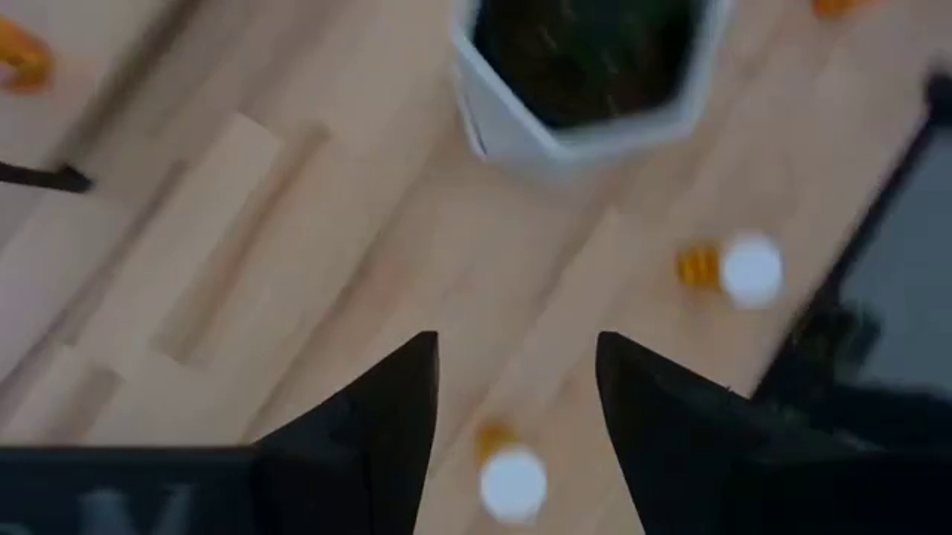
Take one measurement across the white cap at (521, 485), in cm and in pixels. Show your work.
Real size: about 4.4 cm
Edge pixels: (481, 485), (546, 485)
Apparent size = 546 - 481 = 65 px
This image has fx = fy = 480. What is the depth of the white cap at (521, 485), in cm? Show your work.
Distance = focal length * real size / apparent size = 480 * 4.4 / 65 = 32.5 cm
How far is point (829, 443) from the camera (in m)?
0.061
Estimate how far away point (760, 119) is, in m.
0.407
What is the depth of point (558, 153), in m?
0.238
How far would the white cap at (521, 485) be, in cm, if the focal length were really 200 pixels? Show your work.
Distance = focal length * real size / apparent size = 200 * 4.4 / 65 = 13.5 cm
